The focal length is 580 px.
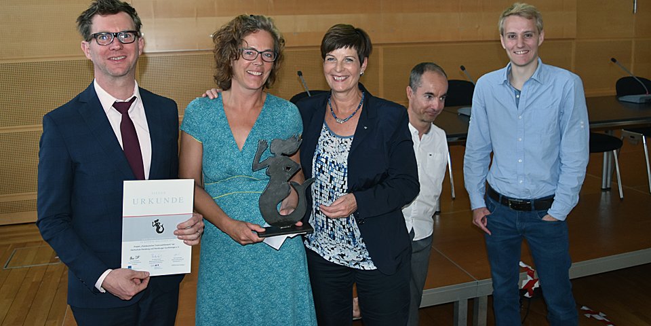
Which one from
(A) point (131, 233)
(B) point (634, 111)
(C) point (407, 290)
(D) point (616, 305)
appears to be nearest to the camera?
(A) point (131, 233)

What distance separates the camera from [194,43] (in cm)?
589

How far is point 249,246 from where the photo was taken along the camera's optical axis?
7.14 feet

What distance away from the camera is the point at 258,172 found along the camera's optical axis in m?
2.16

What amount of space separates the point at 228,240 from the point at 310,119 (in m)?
0.58

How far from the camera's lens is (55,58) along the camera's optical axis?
5.52m

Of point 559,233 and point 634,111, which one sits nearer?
point 559,233

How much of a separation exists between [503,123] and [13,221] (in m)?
4.98

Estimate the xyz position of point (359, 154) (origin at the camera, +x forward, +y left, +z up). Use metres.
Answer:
(2.21, -0.13, 0.03)

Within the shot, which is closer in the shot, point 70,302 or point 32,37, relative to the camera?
point 70,302

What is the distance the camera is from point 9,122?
555 cm

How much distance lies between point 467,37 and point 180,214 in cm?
570

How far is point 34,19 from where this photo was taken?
17.8 ft

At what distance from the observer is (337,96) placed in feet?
7.59

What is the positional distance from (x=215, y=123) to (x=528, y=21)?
1.53 meters

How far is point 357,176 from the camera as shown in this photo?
7.27 feet

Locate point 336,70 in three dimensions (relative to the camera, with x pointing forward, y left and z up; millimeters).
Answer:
(2215, -43, 356)

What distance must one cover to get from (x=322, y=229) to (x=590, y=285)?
9.22ft

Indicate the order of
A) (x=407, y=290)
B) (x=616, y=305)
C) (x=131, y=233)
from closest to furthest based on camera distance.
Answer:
(x=131, y=233), (x=407, y=290), (x=616, y=305)

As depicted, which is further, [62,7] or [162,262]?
[62,7]

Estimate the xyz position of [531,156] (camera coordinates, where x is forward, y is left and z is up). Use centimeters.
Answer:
(271, -97, 3)

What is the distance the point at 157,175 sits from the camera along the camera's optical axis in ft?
6.46

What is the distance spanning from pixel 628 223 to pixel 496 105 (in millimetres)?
2442
